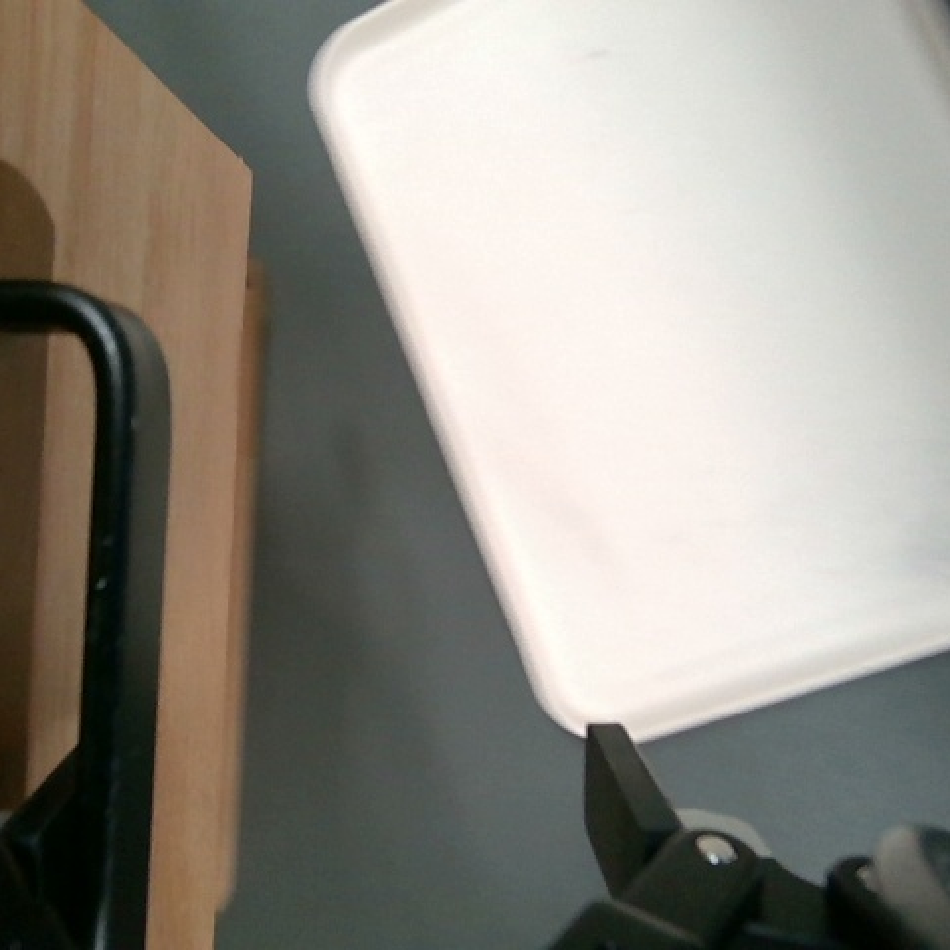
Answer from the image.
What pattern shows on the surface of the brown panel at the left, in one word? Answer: Woodgrain
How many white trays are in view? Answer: One
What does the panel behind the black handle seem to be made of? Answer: It seems to be made of light brown wood.
